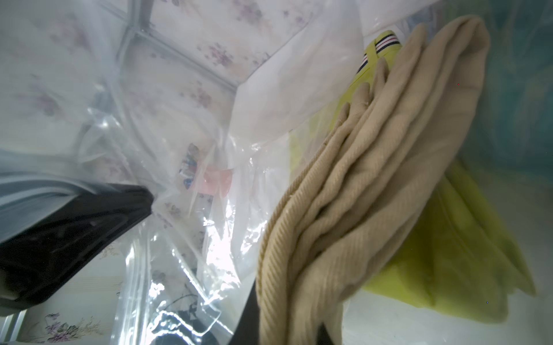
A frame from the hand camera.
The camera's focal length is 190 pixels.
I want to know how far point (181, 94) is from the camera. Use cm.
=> 75.6 cm.
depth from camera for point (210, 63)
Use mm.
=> 766 mm.
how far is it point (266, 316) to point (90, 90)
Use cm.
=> 82.8 cm.
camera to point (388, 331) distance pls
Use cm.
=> 21.3 cm.
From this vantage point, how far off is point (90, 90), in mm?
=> 593 mm.
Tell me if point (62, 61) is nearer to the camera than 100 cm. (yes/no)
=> Yes.
